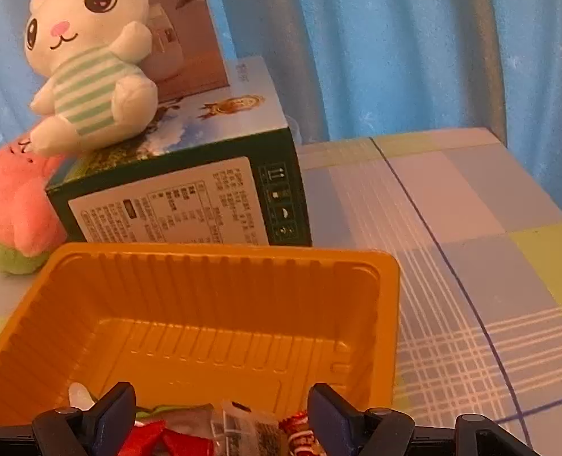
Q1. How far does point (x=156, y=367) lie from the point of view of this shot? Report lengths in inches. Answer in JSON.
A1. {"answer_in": 11.8}

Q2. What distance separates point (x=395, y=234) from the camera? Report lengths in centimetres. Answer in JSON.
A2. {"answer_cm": 38.8}

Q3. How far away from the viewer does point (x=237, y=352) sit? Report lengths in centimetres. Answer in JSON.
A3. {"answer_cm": 30.0}

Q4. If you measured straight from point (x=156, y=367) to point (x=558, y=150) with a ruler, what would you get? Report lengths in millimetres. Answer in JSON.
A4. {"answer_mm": 683}

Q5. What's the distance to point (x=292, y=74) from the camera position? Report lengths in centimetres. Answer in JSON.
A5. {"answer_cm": 53.6}

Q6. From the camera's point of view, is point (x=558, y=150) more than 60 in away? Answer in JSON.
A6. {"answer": false}

